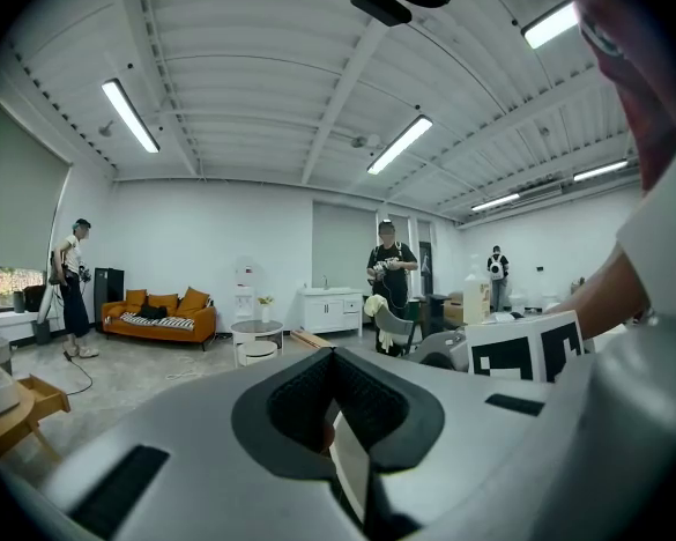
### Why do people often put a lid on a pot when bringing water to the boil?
The lid keeps heat and steam in, so the water boils sooner and less energy is wasted.

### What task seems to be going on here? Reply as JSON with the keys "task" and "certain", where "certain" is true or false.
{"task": "people standing around a furnished room, some with equipment, while a gripper is in use or being set up", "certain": false}

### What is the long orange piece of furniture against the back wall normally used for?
It is a sofa, normally used for sitting or lounging on.

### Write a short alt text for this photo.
A wide-angle view from a gripper shows a bright white room with an orange sofa, a white sink cabinet and several people standing around.

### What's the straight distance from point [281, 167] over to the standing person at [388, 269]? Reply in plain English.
The 3D distance between point [281, 167] and the standing person at [388, 269] comes to 245 centimetres.

